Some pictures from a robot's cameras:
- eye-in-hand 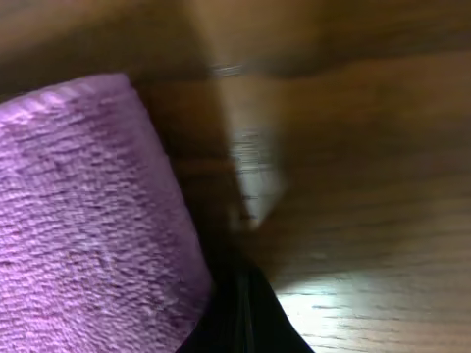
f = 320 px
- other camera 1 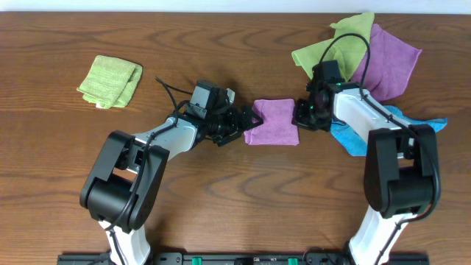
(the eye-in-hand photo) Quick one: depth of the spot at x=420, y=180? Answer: ~73 millimeters
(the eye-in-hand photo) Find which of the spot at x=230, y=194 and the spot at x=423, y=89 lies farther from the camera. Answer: the spot at x=230, y=194
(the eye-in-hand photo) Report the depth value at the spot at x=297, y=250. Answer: ~89 millimeters
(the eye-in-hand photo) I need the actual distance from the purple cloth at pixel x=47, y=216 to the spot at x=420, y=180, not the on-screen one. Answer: ~93 millimeters
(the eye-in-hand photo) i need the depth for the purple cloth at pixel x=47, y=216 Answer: ~83 millimeters
